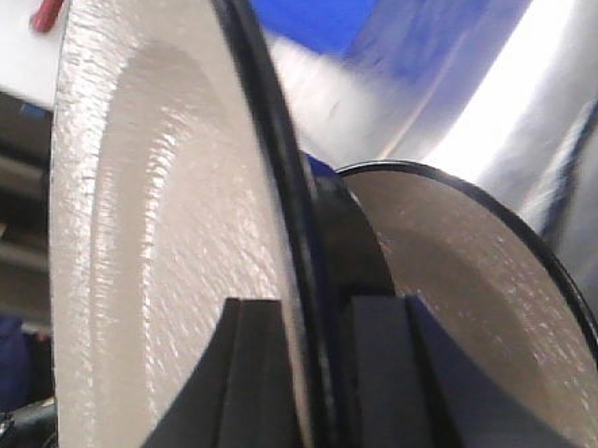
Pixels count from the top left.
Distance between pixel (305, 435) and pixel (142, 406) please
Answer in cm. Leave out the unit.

15.7

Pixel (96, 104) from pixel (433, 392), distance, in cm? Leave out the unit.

16.9

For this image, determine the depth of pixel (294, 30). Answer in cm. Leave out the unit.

65.0

